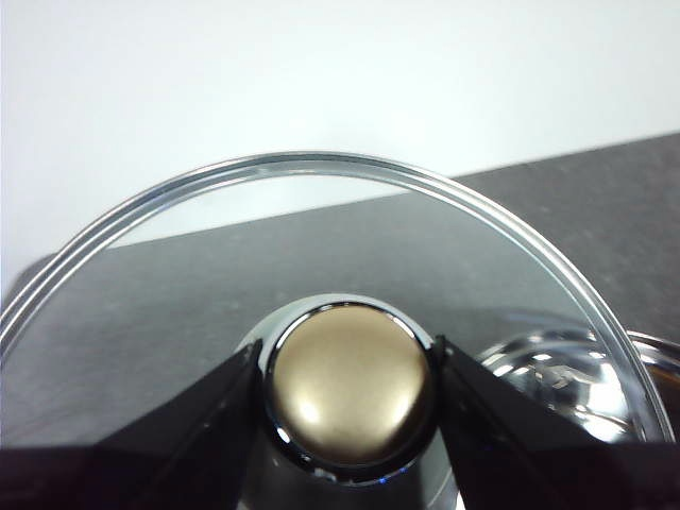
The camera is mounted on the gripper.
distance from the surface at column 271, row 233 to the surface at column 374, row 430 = 0.710m
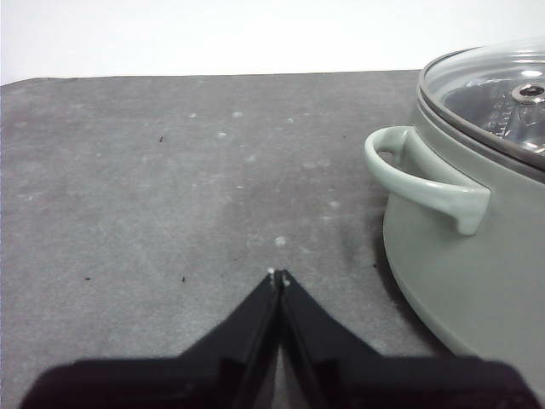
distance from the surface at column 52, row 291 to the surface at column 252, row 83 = 0.503m
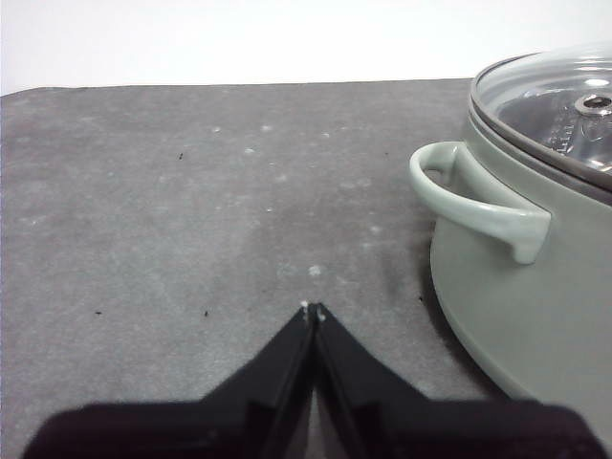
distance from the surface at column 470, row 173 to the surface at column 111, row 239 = 0.297m
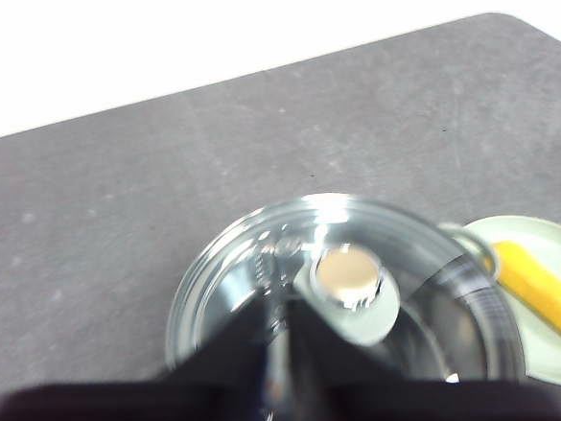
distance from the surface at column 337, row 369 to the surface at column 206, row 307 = 0.273m
